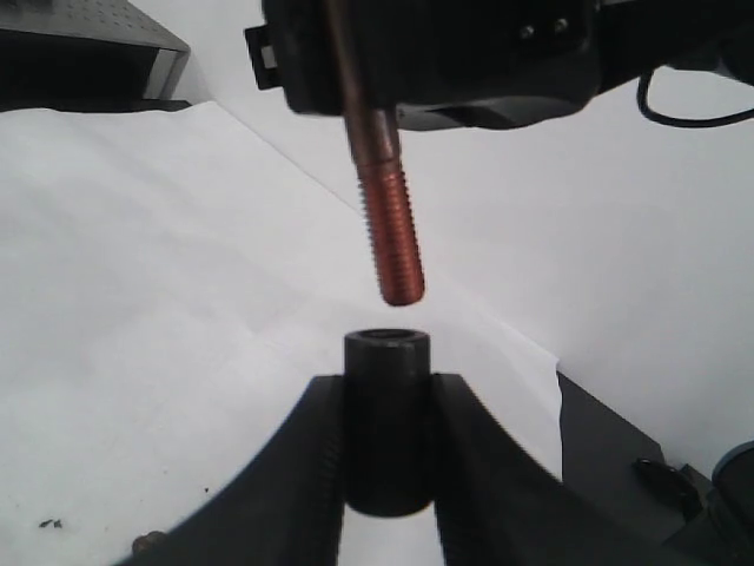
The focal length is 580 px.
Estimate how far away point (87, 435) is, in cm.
31.3
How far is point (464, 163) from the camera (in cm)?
72.9
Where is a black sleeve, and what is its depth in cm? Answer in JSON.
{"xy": [385, 355], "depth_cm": 10.7}
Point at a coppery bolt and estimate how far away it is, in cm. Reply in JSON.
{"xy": [388, 224], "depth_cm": 10.8}
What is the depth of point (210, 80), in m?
0.81
